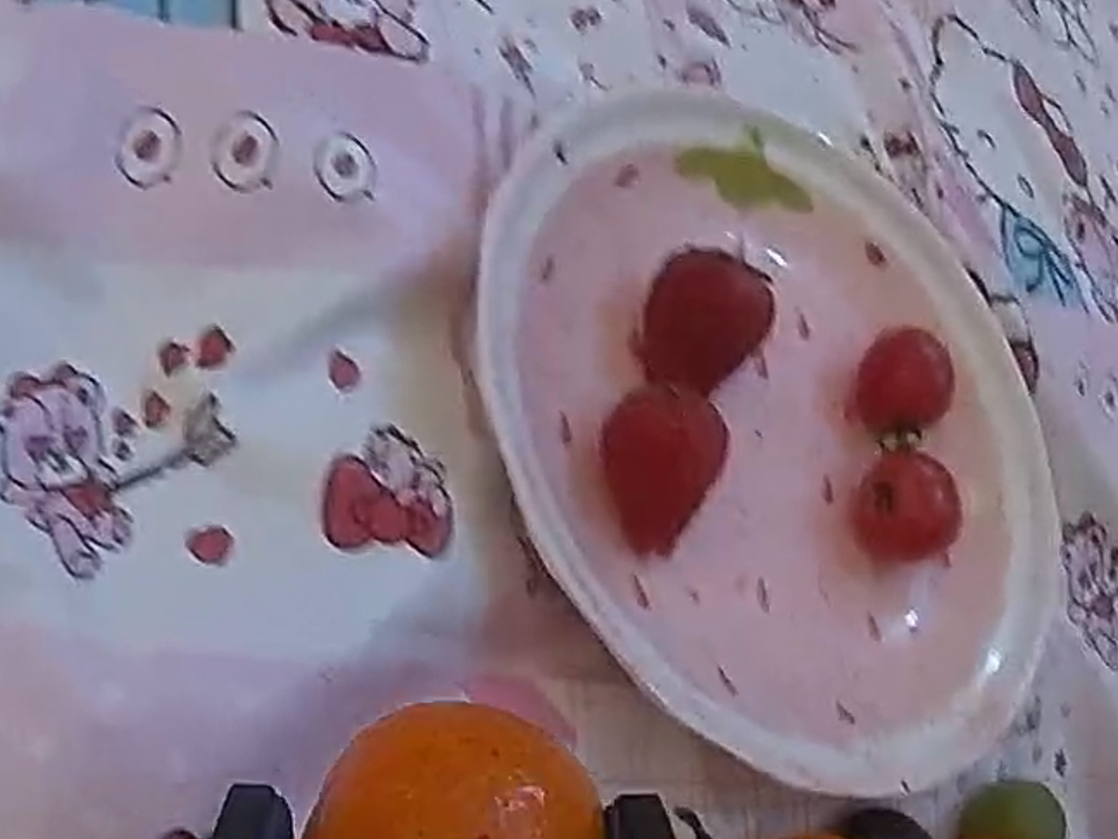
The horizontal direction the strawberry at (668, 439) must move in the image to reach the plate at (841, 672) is right.
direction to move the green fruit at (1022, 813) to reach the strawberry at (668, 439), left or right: left
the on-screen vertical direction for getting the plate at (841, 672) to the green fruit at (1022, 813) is down
